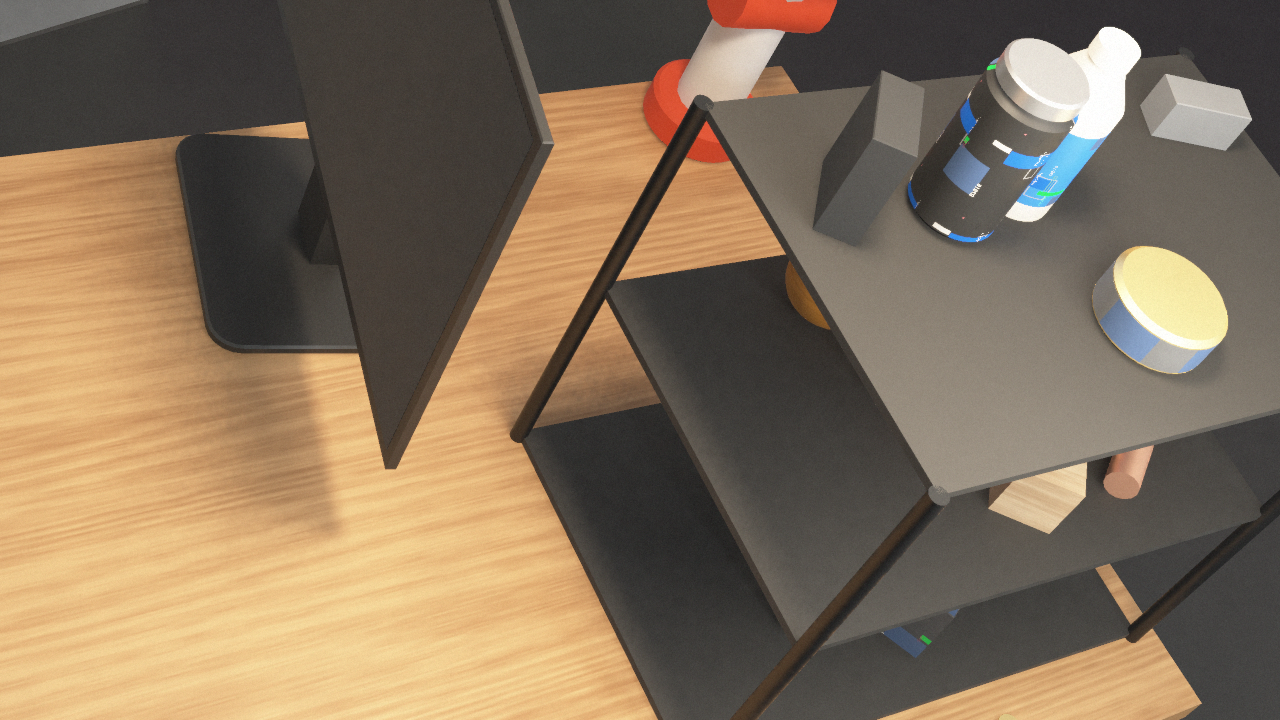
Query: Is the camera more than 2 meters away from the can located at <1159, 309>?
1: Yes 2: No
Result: 2
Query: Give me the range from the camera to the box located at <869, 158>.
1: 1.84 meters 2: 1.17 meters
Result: 2
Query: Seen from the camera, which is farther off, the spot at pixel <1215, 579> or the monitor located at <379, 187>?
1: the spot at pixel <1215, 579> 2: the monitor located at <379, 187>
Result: 1
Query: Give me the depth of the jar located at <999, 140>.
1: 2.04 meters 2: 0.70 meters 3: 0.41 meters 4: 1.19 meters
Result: 4
